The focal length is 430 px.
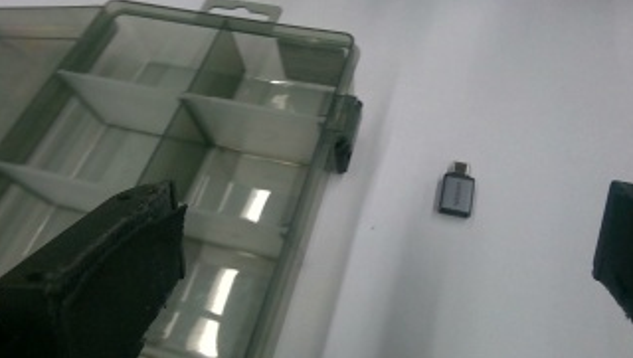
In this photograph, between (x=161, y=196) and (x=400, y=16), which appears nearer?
(x=161, y=196)

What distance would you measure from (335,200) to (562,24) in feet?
0.559

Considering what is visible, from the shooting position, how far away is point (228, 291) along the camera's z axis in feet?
0.607

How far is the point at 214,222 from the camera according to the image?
0.167 meters

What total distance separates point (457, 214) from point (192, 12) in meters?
0.157

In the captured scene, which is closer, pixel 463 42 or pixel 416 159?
pixel 416 159

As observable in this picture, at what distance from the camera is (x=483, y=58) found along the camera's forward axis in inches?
9.03

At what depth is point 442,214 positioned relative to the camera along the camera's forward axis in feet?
0.626

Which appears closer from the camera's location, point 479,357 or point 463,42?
point 479,357

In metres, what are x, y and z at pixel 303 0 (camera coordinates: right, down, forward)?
(-0.008, -0.111, 0.265)

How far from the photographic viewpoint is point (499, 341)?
165 millimetres

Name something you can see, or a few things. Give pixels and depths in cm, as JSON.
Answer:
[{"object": "small grey adapter plug", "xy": [457, 194], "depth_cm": 18.7}]

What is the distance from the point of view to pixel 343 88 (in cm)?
18.3

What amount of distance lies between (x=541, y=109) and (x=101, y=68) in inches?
8.82

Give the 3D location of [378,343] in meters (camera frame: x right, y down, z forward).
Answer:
(0.025, 0.065, 0.170)

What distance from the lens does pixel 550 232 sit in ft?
0.595

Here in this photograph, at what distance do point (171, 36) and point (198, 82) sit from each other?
4.8cm

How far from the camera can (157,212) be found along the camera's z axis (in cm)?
7.9
